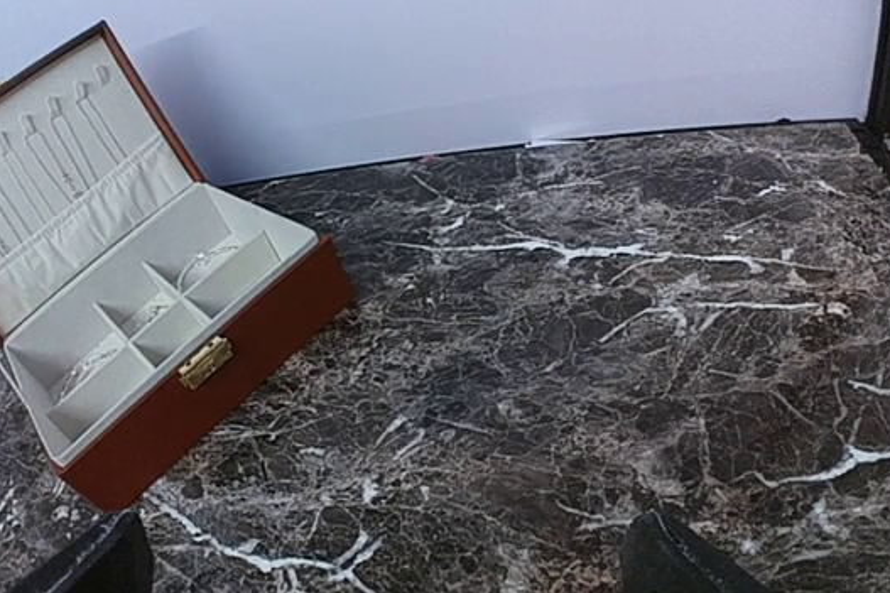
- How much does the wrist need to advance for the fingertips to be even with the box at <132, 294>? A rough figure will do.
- 34 centimetres along the approach axis.
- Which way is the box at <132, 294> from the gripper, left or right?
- Left, as far as I can tell.
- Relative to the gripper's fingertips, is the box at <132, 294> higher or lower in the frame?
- The box at <132, 294> is higher in the frame.
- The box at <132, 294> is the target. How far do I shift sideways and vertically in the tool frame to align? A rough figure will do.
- Shift 22 centimetres left and 14 centimetres down.
